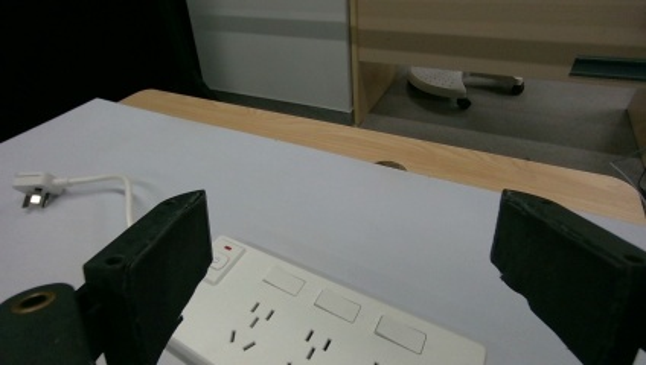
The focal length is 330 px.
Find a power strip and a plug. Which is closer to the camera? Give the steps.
Power strip: at (270, 315), depth: about 22.2 cm
Plug: at (41, 186), depth: about 36.0 cm
Comparison: 22.2 < 36.0
Closer to the camera: power strip
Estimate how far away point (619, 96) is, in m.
1.687
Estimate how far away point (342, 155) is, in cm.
39.9
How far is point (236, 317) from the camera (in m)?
0.223
